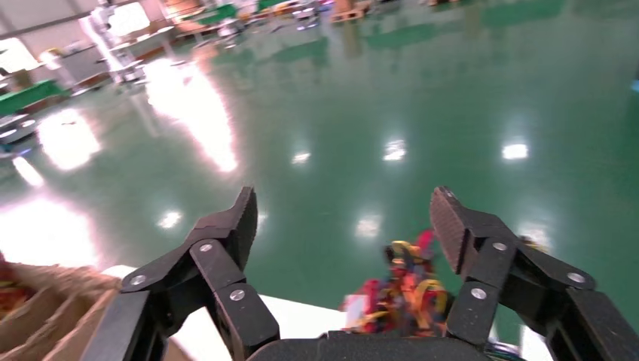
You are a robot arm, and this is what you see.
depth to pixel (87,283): 34.7 cm
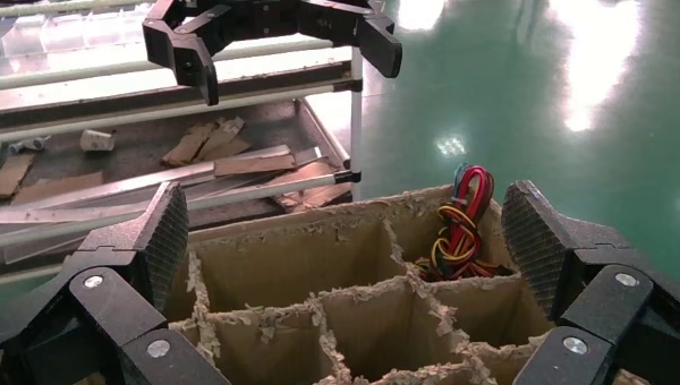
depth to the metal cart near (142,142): 166.0 cm
